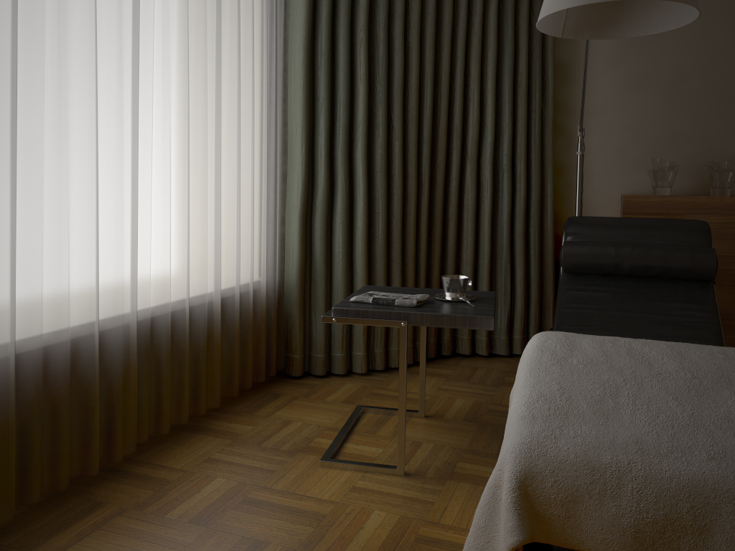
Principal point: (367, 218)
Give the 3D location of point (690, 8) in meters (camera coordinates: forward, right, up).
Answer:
(1.85, 0.94, 0.61)

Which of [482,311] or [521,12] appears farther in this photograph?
[521,12]

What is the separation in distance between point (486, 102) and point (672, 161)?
3.61ft

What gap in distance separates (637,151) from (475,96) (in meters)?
1.01

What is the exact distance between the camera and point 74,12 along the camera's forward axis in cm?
181

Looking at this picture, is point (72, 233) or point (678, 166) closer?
point (72, 233)

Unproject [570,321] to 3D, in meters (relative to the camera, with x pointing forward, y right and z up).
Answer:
(2.40, 0.77, -0.39)

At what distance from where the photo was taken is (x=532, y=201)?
3.47 metres

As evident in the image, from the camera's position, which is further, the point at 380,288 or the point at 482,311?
the point at 380,288

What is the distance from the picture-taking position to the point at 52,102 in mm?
1743

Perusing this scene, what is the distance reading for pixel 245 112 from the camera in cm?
266

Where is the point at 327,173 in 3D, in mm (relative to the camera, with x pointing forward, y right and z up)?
(2958, -186, 208)

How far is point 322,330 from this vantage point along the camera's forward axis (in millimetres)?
2995

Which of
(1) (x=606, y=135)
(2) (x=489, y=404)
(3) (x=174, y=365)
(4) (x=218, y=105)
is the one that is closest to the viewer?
(3) (x=174, y=365)

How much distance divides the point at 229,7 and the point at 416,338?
71.7 inches

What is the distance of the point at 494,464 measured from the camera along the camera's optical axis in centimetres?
210

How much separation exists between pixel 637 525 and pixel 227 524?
1.04m

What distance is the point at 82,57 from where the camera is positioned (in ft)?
6.02

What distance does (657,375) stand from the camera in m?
1.50

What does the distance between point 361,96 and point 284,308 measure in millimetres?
1068

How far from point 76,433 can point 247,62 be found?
154cm

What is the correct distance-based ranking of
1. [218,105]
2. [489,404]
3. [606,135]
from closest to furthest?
[218,105], [489,404], [606,135]

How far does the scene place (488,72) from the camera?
3.35 metres
